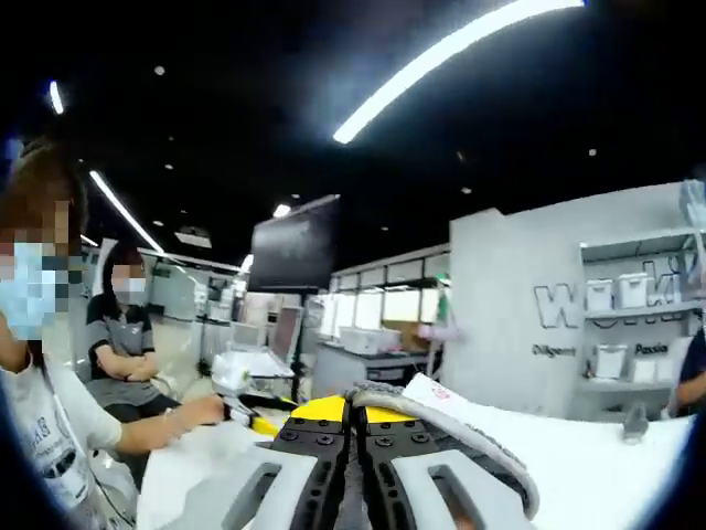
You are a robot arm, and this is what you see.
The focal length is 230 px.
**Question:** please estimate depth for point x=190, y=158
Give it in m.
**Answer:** The camera is 2.02 m from point x=190, y=158.

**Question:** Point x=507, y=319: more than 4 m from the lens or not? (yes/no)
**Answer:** no

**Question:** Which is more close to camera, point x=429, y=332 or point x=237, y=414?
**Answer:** Point x=237, y=414, by the look of it.

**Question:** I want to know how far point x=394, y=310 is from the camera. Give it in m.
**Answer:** 4.54 m from the camera.

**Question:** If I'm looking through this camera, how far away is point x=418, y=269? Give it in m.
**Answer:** The camera is 4.24 m from point x=418, y=269.

